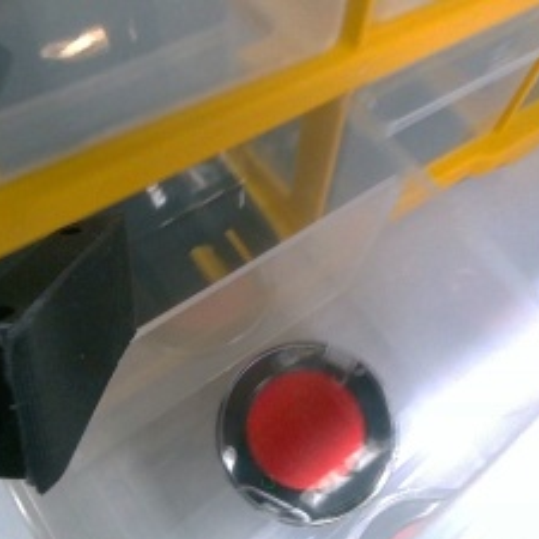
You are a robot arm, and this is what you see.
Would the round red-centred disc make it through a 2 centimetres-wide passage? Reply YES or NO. NO
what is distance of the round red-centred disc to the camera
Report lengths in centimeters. 17.6
